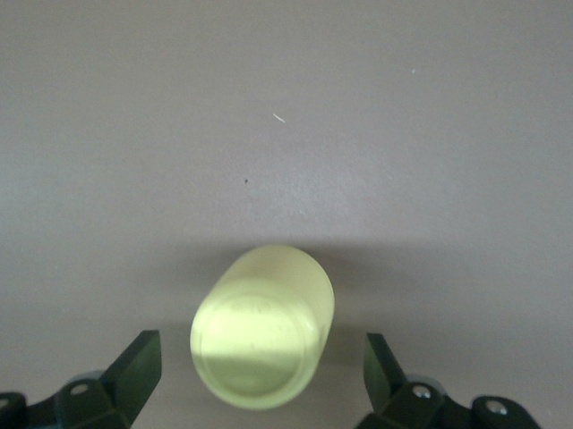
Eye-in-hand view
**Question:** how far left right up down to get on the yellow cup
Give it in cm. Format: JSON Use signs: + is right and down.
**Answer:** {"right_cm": 0.0, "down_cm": -1.8}

